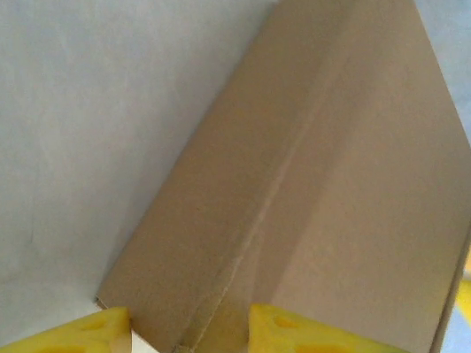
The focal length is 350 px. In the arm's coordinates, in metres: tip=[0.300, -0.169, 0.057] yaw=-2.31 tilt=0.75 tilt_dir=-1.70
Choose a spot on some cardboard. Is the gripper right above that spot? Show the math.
Cardboard: at (316, 197)
Going straight down, the gripper lands at: (187, 325)
Error right in the image ≈ 0.040 m
Error up in the image ≈ 0.033 m
Image right, in the arm's axes = (cos(yaw), sin(yaw)) = (cos(-2.31), sin(-2.31)) = (-0.674, -0.739)
Image up, in the arm's axes = (-sin(yaw), cos(yaw)) = (0.739, -0.674)
Move = error right × image right + error up × image up = 0.040 × (-0.674, -0.739) + 0.033 × (0.739, -0.674) = (-0.003, -0.052) m
Target = tip + move = (0.300, -0.169) + (-0.003, -0.052) = (0.297, -0.221) m
Length of the move = √((-0.003)² + (-0.052)²) = 0.052 m
Lined up (within 0.02 m)? 0.052 ≥ 0.02, so no
